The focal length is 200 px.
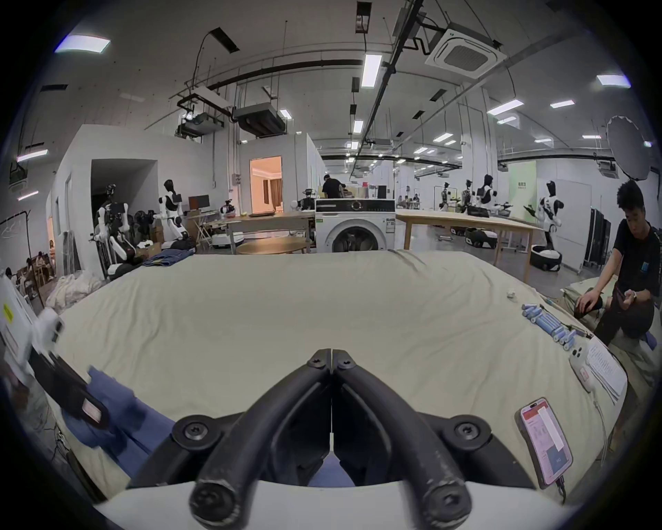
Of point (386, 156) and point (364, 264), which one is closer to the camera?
point (364, 264)

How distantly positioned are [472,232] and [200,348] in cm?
453.2

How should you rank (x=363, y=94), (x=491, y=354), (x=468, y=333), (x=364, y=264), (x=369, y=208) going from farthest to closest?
(x=363, y=94) > (x=369, y=208) > (x=364, y=264) > (x=468, y=333) > (x=491, y=354)

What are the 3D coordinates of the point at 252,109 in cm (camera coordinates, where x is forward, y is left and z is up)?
(379.5, 205.1, 405.1)

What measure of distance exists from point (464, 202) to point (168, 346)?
19.423 ft

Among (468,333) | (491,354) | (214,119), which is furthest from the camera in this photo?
(214,119)

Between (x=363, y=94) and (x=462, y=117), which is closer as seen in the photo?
(x=462, y=117)

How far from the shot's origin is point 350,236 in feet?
4.72

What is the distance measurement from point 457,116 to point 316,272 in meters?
8.08

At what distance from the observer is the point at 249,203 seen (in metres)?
6.04

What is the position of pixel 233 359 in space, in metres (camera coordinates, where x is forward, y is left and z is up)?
(0.313, 0.183, -0.176)

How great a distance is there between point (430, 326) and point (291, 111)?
9295 millimetres

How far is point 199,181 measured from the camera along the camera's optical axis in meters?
4.67

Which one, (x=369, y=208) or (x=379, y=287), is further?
(x=369, y=208)

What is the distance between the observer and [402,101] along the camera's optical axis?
18.910 ft

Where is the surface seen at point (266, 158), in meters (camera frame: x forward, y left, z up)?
(5.769, 2.173, 3.583)

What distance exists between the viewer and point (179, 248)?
287.6cm

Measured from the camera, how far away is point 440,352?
313 millimetres

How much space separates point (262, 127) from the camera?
14.852 feet

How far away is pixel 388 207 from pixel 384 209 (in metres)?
0.03

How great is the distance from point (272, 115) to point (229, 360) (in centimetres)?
592.8

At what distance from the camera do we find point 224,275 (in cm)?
72.4

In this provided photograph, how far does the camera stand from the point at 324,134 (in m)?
7.55
